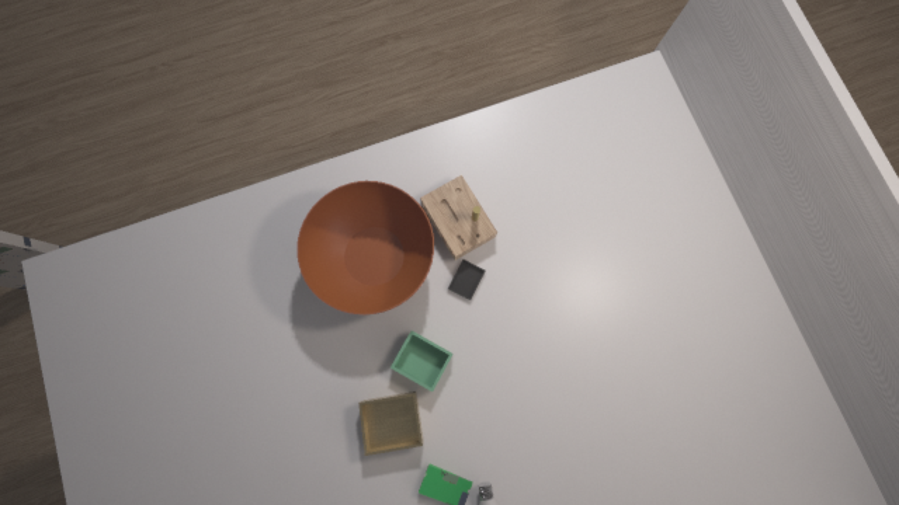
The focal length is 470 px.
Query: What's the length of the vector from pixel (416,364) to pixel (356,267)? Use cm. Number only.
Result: 23.3
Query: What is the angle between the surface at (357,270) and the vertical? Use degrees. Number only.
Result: 89
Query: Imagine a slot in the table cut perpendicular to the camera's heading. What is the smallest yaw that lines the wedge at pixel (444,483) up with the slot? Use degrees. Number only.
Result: 22
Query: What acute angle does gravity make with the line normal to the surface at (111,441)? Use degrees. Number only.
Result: 0
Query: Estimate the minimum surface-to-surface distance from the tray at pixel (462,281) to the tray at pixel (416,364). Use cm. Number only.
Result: 10.9
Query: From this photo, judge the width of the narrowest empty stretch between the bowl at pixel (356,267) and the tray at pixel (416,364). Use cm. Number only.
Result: 6.1
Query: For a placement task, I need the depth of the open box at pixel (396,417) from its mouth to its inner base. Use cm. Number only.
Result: 3.4
